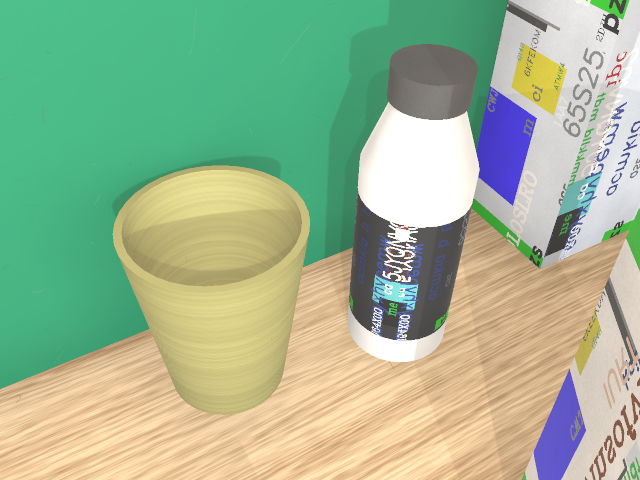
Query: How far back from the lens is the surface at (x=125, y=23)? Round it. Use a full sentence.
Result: Looking through the camera, the surface at (x=125, y=23) is about 23 centimetres away.
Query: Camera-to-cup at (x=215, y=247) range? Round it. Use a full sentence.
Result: Seen from the camera, the cup at (x=215, y=247) lies at a depth of 29 centimetres.
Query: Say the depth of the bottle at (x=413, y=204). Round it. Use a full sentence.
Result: The bottle at (x=413, y=204) has a depth from the camera of 25 centimetres.
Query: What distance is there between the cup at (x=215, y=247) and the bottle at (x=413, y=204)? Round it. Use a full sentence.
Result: Between the cup at (x=215, y=247) and the bottle at (x=413, y=204), the distance is 9 centimetres.
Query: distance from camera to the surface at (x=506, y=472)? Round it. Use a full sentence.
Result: The distance from the camera to the surface at (x=506, y=472) comes out to 27 centimetres.
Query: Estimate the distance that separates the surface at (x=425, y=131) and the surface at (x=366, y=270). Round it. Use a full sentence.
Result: Going straight from the surface at (x=425, y=131) to the surface at (x=366, y=270) covers 7 centimetres.
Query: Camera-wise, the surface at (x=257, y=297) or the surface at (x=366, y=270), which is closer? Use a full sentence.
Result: Comparing the surface at (x=257, y=297) with the surface at (x=366, y=270), the nearer to the camera is the surface at (x=257, y=297).
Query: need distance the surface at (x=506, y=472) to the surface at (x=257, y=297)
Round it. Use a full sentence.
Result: In the real scene, the surface at (x=506, y=472) and the surface at (x=257, y=297) are separated by 12 centimetres, point to point.
